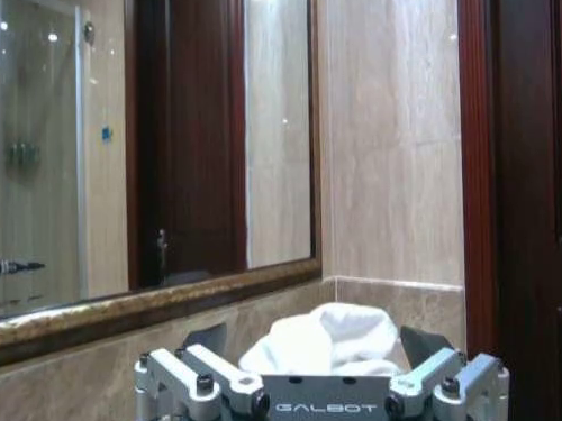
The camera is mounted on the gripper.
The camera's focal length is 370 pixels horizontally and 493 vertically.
camera-to-point (12, 369) distance: 18.9 inches
camera-nearest of point (48, 48) and the towel at (324, 342): The towel at (324, 342)
depth of point (99, 374): 22.1 inches
far object point (254, 326) vs point (366, 54): Point (366, 54)
how much farther point (47, 71) is than point (553, 159): 47.7 inches
distance from the towel at (324, 342) to point (553, 159): 26.9 inches
